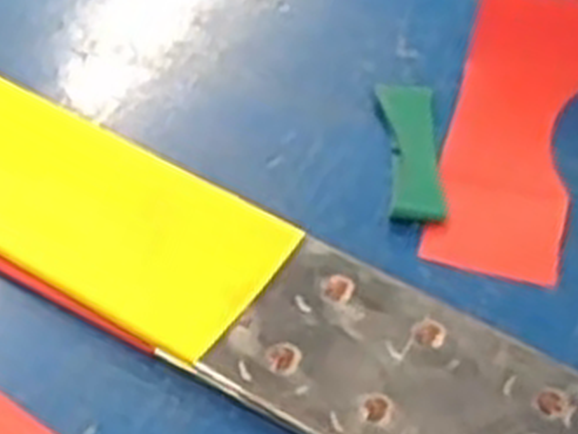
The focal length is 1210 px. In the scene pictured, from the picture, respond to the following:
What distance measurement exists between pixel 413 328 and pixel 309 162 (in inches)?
5.35

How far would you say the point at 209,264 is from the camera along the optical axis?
613mm

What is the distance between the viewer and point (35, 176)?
2.125ft

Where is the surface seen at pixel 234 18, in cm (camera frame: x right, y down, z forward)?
(-3.5, -12.5, 77.4)

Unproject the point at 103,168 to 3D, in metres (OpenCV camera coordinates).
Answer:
(-0.101, -0.026, 0.653)

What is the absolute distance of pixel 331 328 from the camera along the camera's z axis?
0.594m

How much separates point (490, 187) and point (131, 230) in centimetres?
20.0

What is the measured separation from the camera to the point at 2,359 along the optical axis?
23.46 inches

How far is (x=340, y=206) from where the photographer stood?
665 mm

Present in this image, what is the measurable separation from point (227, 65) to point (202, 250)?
0.166 m

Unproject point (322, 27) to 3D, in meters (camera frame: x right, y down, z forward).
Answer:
(0.020, -0.119, 0.772)

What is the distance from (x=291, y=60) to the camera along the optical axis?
0.745 meters

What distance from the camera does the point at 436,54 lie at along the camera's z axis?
2.466 feet

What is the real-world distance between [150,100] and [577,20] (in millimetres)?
250

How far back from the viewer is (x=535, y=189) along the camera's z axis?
67.7 cm

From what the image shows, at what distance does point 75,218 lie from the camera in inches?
24.68
